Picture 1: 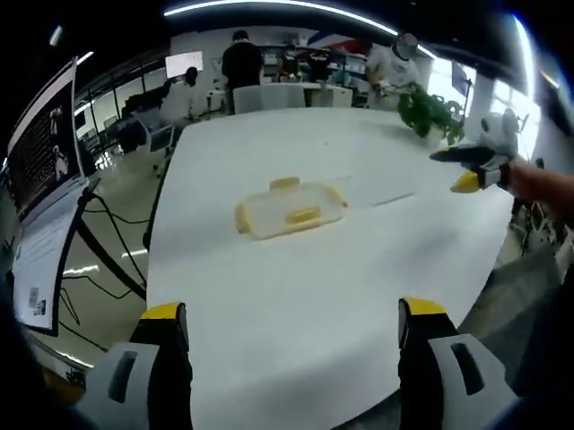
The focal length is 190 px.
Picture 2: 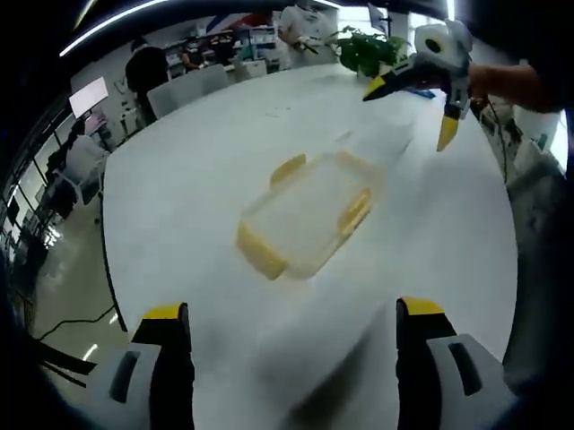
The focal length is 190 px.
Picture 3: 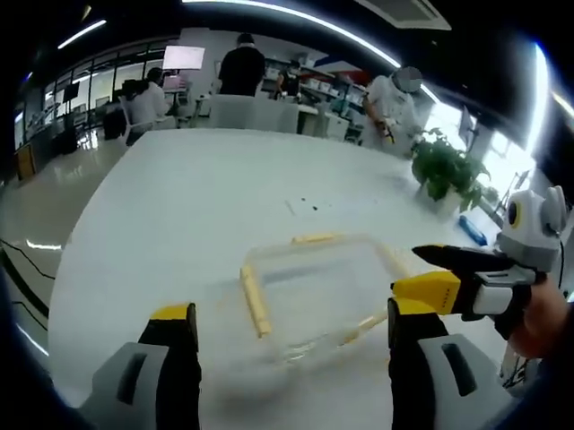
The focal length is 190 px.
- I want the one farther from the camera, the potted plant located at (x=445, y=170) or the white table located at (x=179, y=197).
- The potted plant
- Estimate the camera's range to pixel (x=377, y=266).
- Around 293 mm
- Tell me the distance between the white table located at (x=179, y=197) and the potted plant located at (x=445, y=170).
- Around 779 mm
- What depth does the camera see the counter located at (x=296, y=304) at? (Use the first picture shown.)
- Around 222 mm
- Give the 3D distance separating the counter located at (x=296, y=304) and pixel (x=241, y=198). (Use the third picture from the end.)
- Around 233 mm
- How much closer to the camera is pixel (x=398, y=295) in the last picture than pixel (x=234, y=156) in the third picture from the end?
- 410 mm
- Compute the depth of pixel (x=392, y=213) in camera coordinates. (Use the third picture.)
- Around 463 mm
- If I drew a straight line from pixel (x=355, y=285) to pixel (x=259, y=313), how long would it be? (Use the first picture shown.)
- Around 133 mm
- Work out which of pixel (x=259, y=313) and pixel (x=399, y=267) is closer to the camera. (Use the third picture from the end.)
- Pixel (x=259, y=313)
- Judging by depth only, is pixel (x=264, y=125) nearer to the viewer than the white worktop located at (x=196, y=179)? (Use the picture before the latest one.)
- No
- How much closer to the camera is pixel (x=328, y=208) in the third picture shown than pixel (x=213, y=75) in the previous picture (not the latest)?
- 336 mm
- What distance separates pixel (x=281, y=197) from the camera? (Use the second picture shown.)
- Around 231 mm
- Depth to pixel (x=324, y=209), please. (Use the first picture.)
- Around 345 mm
